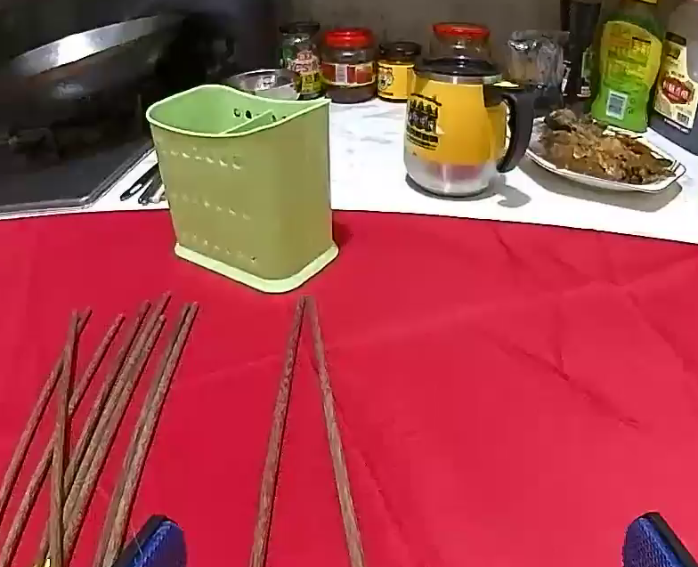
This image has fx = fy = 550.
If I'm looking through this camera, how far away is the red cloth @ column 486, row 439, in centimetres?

30.3 cm

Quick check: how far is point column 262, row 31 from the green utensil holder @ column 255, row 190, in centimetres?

58.8 cm

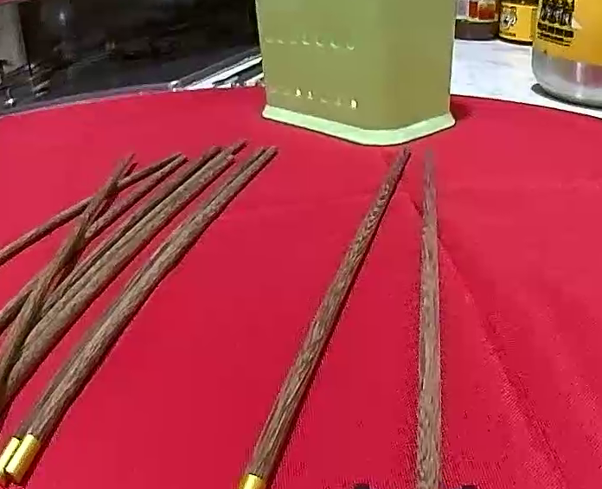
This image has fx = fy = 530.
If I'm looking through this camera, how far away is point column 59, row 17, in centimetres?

109.8 cm

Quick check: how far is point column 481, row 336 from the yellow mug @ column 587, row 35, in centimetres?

34.7 cm

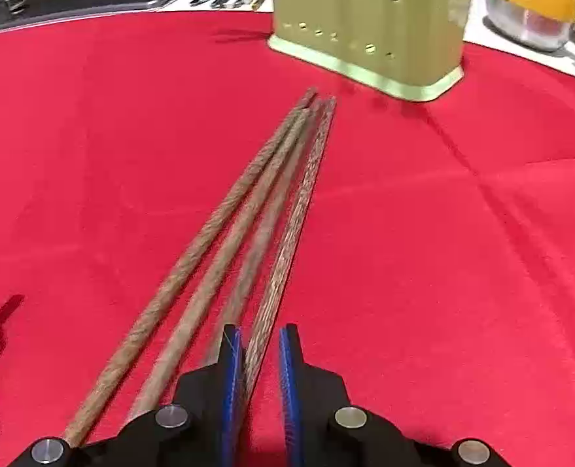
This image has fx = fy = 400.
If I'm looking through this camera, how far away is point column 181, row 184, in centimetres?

19.1 cm

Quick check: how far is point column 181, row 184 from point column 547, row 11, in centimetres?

37.3 cm

